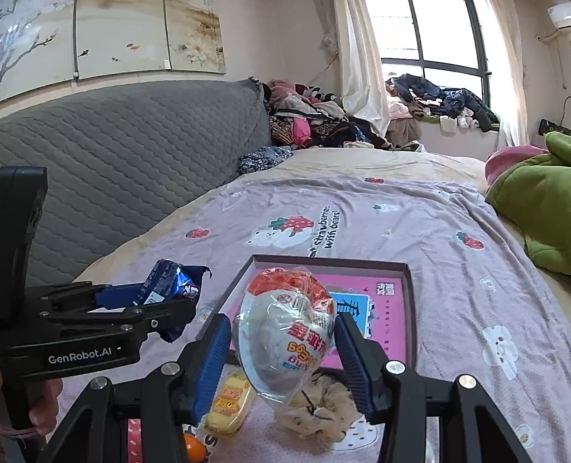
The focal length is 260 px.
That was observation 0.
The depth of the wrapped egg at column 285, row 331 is 4 inches.
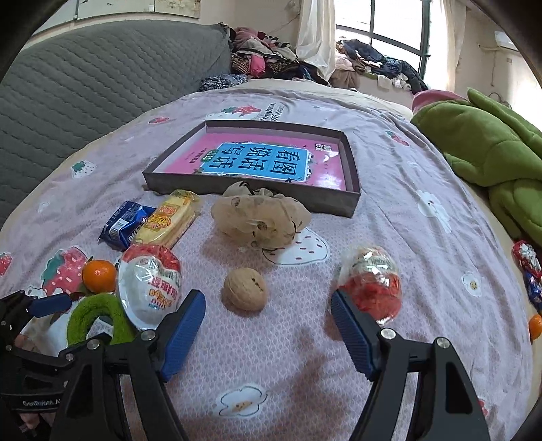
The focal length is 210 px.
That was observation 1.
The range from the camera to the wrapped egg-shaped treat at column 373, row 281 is 5 inches.
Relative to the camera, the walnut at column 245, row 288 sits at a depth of 6 inches.
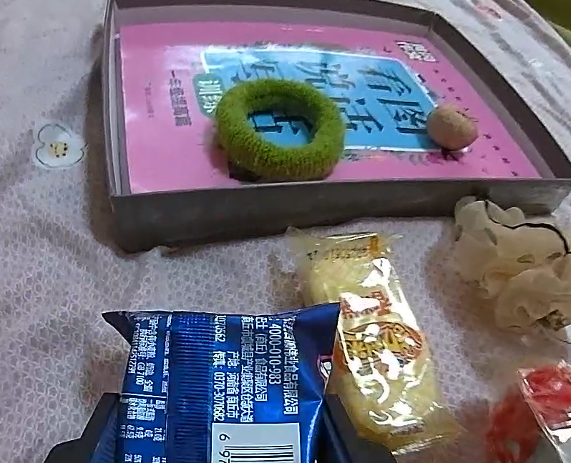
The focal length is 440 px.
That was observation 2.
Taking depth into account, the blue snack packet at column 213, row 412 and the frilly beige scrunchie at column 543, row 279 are 6 inches apart.
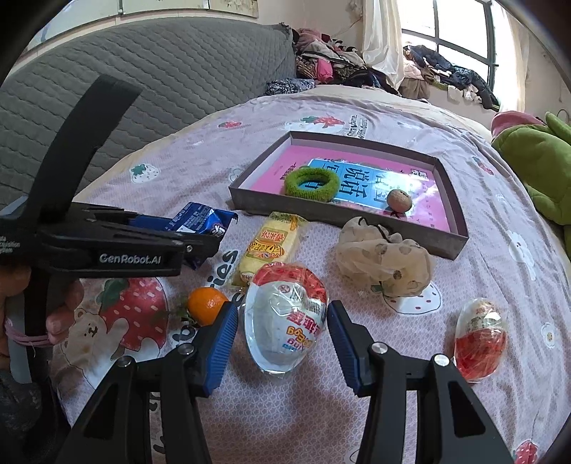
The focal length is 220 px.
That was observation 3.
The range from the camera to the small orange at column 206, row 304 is 6 inches.
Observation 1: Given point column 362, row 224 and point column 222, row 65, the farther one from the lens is point column 222, row 65.
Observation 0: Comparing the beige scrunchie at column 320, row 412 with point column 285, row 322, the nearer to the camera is point column 285, row 322.
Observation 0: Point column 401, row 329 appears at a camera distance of 13 inches.
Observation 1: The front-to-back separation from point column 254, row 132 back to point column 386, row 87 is 55 inches.
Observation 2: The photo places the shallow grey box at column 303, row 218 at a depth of 8 inches.
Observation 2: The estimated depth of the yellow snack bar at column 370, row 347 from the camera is 6 inches.
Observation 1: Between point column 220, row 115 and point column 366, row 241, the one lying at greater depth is point column 220, row 115.
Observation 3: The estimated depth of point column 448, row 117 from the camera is 31 inches.
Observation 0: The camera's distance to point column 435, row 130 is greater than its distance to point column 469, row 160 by 40 inches.
